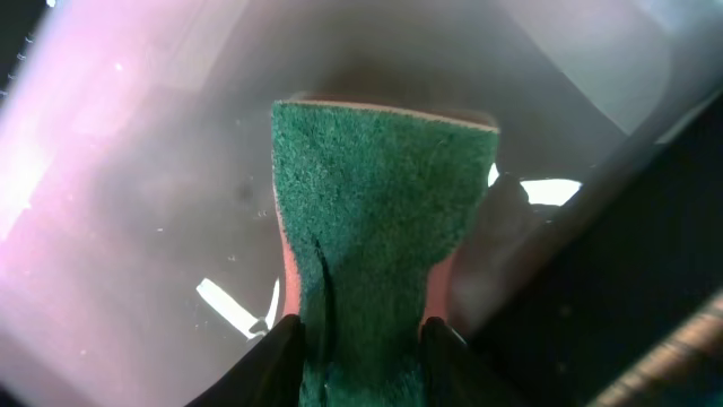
(1) Depth reading at the point at (x=186, y=299)? No need to be exact.
Solution: 13cm
(2) Which is further into the scene, the point at (x=698, y=356) or the point at (x=586, y=367)?
Solution: the point at (x=698, y=356)
(3) Depth to the point at (x=639, y=339), please. No need to be exact.
Solution: 7cm
